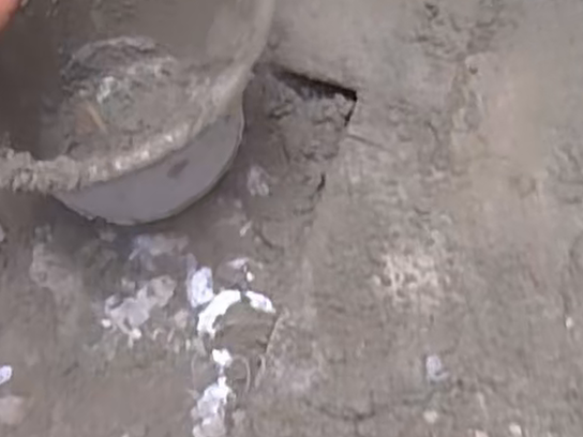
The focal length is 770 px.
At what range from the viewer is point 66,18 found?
73.8cm

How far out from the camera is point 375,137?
0.77 meters

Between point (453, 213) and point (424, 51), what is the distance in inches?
7.45

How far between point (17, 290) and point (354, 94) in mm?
383

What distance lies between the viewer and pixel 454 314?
27.11 inches

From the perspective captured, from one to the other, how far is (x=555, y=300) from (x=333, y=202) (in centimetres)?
20.1

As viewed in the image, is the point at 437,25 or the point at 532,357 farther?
the point at 437,25

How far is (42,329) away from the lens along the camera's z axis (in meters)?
0.70

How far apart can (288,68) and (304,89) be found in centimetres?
2.9

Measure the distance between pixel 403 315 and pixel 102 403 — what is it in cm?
26.4

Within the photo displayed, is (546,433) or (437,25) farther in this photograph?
(437,25)

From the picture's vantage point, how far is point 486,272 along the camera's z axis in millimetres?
712

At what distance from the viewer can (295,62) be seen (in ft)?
2.65

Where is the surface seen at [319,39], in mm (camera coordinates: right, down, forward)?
(29, -193, 819)

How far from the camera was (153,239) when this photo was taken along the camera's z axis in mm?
743

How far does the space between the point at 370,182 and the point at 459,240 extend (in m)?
0.09

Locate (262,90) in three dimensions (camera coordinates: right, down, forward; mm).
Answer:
(-33, -138, 815)

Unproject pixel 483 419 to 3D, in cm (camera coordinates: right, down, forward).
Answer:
(14.5, 15.2, 65.3)

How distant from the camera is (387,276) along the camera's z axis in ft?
2.29

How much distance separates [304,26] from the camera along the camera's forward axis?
828 mm
